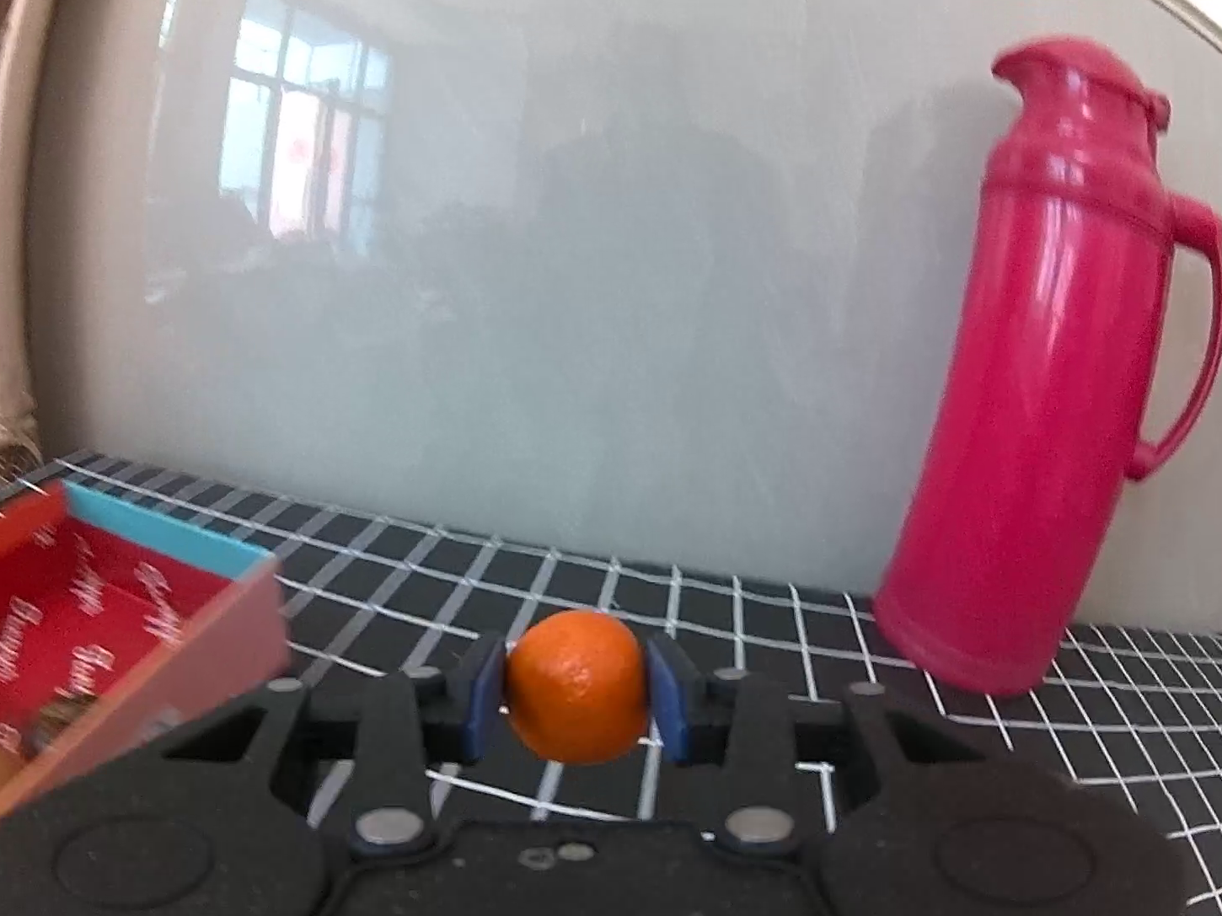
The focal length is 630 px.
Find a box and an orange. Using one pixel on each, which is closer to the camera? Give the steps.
Box: at (70, 588), depth ~ 27.5 cm
Orange: at (576, 688), depth ~ 11.3 cm
Compare the depths: 11.3 < 27.5
Closer to the camera: orange
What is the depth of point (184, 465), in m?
0.49
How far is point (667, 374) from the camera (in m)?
0.40
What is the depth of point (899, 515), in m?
0.40
